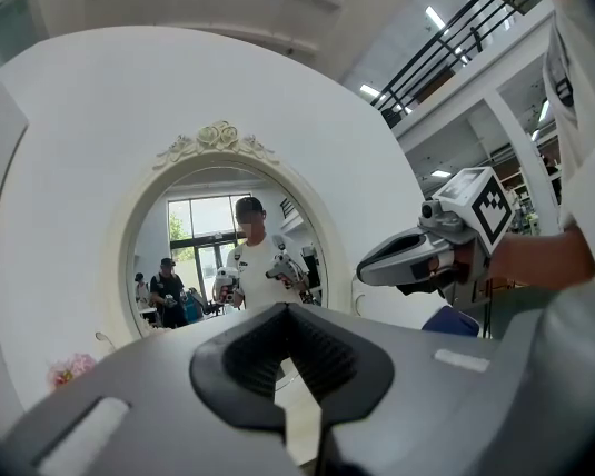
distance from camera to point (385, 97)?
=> Somewhere near 2557 millimetres.
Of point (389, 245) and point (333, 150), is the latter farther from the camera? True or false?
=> true
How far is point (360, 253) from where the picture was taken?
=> About 481 millimetres.
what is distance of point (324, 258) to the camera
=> Looks like 422 millimetres.
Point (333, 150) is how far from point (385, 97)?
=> I'd say 3649 millimetres.
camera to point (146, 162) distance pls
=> It's about 259 millimetres away.
